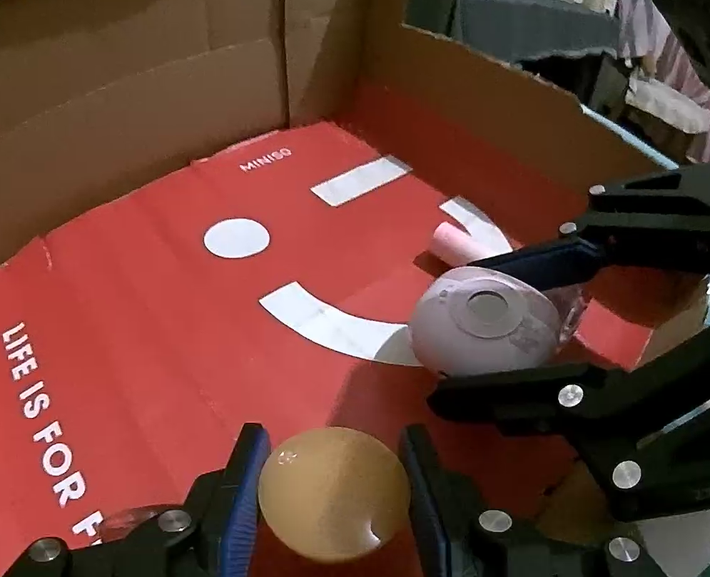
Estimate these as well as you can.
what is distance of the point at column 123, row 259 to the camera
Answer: 0.195 m
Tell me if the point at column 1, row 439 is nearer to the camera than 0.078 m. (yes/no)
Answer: no
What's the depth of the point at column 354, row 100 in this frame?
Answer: 0.305 m
